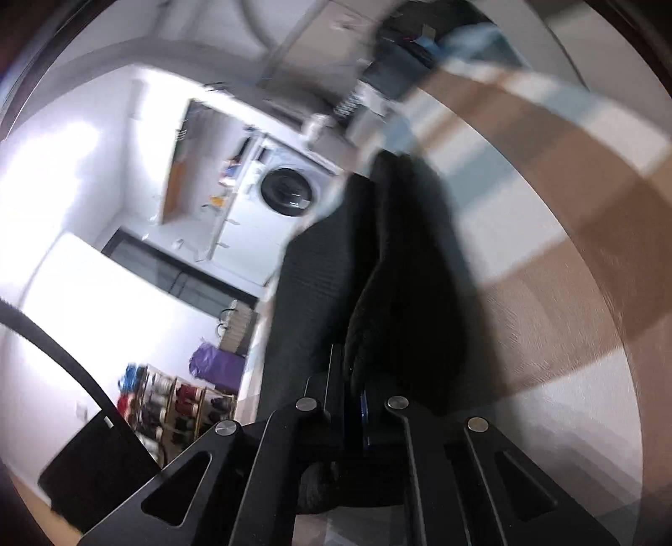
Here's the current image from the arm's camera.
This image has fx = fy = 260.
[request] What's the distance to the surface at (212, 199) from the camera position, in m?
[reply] 2.899 meters
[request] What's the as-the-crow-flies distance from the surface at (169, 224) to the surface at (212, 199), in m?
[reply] 0.814 meters
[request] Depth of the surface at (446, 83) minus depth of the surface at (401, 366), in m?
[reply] 0.193 meters
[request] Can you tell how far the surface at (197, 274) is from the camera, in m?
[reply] 3.043 meters
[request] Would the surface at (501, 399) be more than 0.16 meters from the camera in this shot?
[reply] nope
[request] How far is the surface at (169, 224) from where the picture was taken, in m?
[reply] 2.957 meters
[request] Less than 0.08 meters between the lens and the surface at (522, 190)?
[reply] nope
